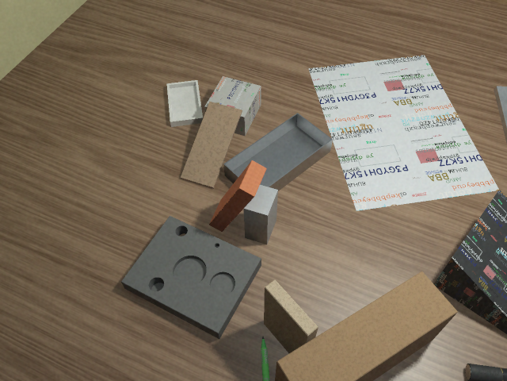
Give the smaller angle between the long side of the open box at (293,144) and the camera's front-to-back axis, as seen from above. 49 degrees.
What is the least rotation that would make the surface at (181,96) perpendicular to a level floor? 90 degrees.
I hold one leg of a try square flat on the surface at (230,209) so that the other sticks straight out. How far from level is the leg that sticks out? 0 degrees.
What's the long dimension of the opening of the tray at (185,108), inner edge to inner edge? 3.2 in.
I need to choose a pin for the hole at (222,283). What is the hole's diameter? 1.2 in.
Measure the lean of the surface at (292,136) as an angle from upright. 90 degrees.
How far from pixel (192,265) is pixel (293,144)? 9.9 in.
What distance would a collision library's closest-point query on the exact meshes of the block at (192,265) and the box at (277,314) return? 1.5 in.
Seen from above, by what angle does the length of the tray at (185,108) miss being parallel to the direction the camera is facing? 9 degrees.
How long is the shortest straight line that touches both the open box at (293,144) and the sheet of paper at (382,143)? 0.3 in.
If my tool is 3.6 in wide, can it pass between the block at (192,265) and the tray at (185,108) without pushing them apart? Yes.
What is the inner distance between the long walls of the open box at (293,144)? 2.7 in.
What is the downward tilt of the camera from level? 55 degrees.
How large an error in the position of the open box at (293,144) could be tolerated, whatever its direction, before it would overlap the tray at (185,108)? 4.1 in.
